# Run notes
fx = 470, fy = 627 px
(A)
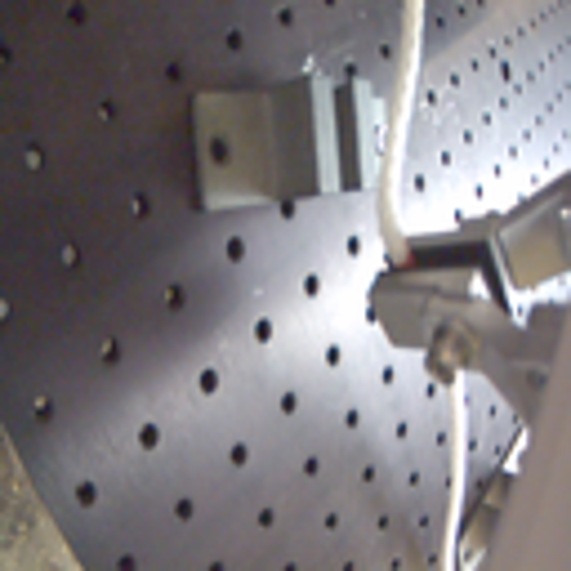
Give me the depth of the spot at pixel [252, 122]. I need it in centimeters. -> 15.4 cm
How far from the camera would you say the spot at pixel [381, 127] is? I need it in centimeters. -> 18.7 cm
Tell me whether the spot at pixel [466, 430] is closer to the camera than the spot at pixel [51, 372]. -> no
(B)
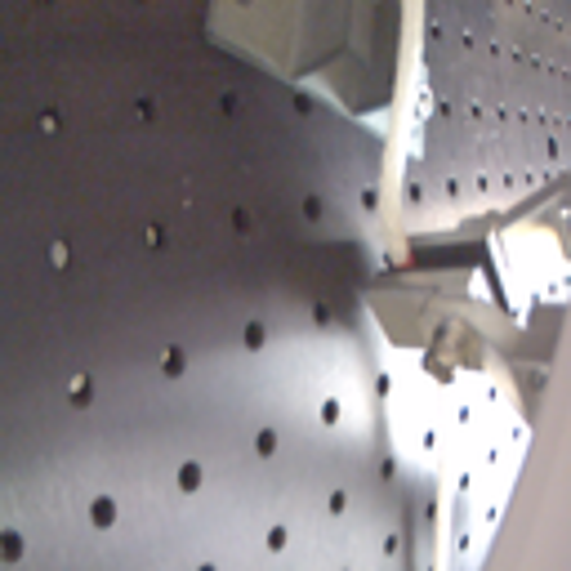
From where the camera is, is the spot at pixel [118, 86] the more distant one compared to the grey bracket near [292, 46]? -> no
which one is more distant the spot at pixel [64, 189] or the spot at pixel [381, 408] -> the spot at pixel [381, 408]
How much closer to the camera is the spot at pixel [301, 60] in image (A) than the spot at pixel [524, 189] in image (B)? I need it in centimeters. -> 5.0 cm
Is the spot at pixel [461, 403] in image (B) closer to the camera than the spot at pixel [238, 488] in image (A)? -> no
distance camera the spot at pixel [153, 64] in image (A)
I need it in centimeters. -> 13.6 cm
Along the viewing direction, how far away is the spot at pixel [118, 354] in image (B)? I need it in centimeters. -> 10.8 cm
